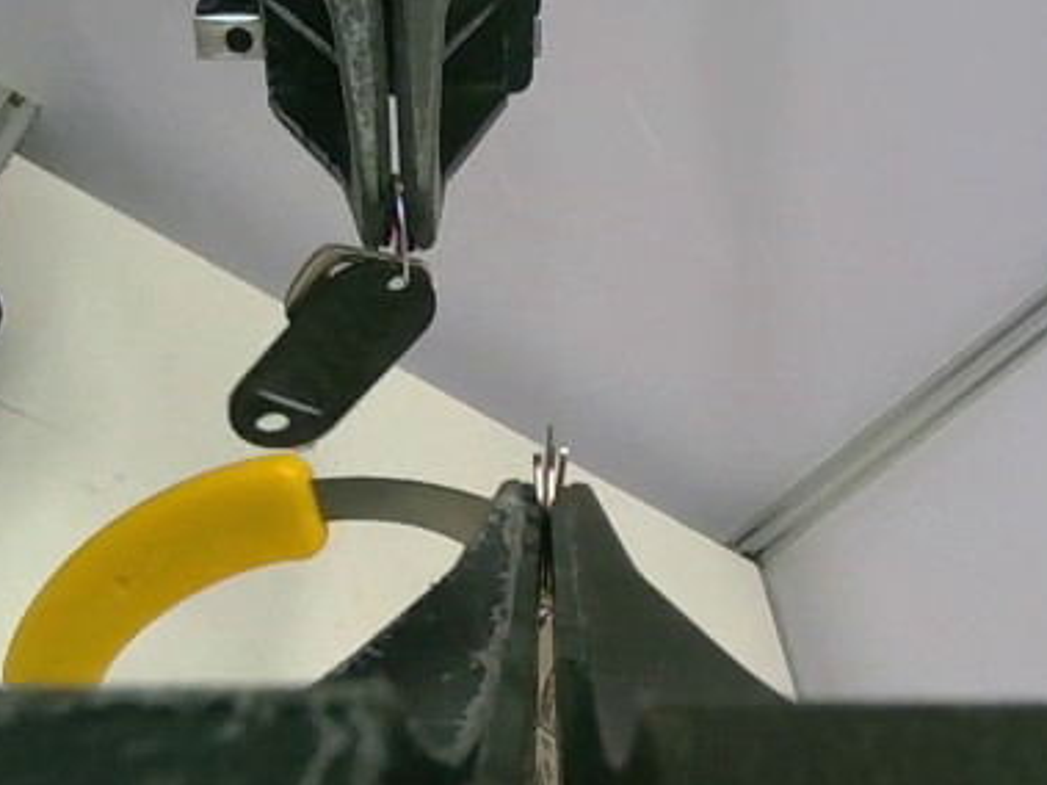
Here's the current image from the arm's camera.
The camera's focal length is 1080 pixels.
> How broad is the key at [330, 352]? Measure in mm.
21 millimeters
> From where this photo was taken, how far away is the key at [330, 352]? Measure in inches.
7.5 inches
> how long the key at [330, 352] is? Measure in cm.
4.5 centimeters
